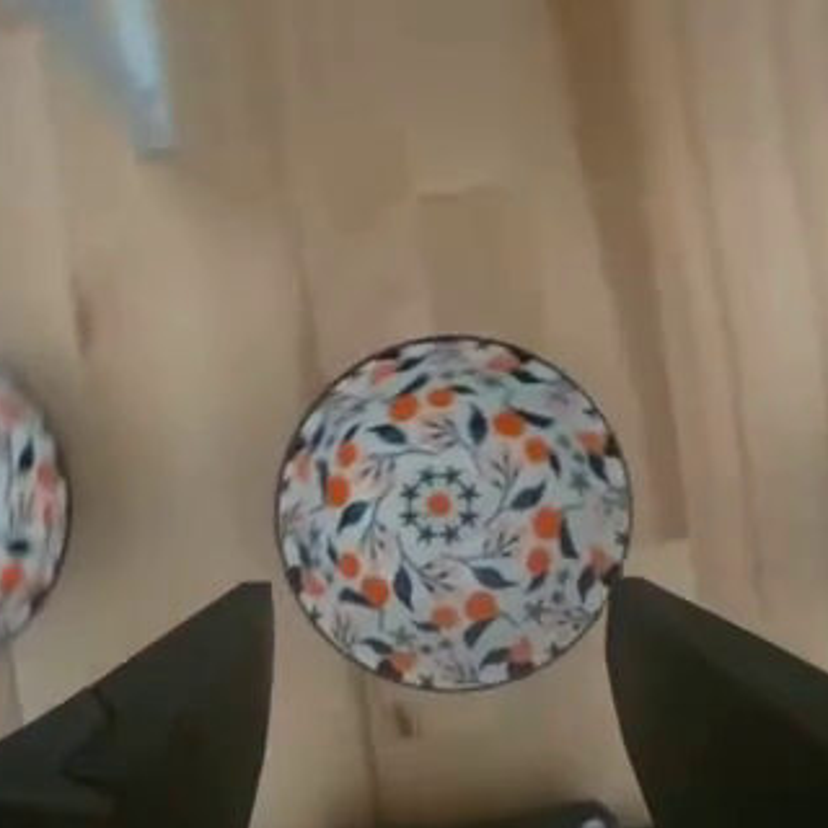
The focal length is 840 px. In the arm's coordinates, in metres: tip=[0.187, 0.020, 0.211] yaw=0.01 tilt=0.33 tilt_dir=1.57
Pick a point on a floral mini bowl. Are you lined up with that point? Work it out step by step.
Floral mini bowl: pixel (451, 508)
Spot straight below the gripper: (395, 502)
Error right in the image ≈ 0.022 m
Error up in the image ≈ -0.002 m
Image right, in the arm's axes = (cos(yaw), sin(yaw)) = (cos(0.01), sin(0.01)) = (1.000, 0.010)
Image up, in the arm's axes = (-sin(yaw), cos(yaw)) = (-0.010, 1.000)
Move = error right × image right + error up × image up = 0.022 × (1.000, 0.010) + (-0.002) × (-0.010, 1.000) = (0.022, -0.002) m
Target = tip + move = (0.187, 0.020) + (0.022, -0.002) = (0.209, 0.018) m
Length of the move = √(0.022² + (-0.002)²) = 0.022 m
Lined up (within 0.02 m)? 0.022 ≥ 0.02, so no
